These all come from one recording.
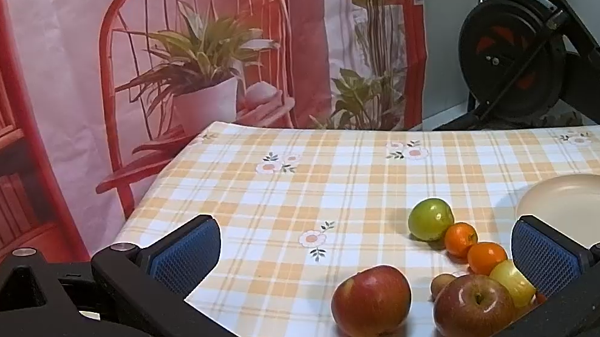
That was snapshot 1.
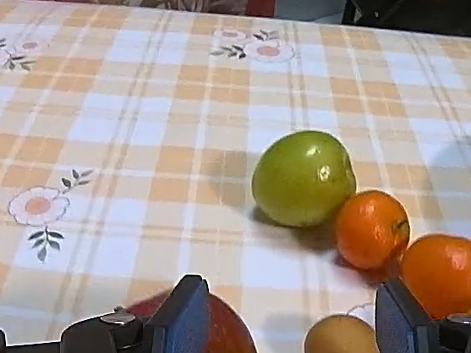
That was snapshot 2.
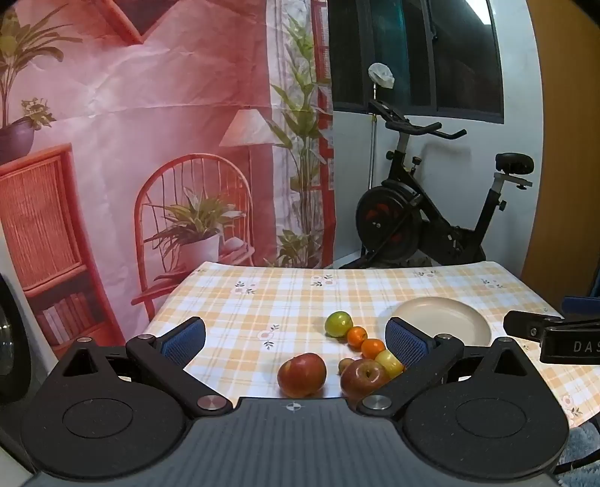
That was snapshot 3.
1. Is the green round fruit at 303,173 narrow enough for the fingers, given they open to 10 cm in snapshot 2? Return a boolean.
True
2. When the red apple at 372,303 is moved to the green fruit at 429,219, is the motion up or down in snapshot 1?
Up.
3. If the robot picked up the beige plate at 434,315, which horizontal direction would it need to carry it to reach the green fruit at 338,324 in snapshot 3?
Left.
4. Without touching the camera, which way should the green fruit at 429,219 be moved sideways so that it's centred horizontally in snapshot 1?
Left.
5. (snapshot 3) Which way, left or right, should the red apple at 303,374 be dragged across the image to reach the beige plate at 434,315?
Right.
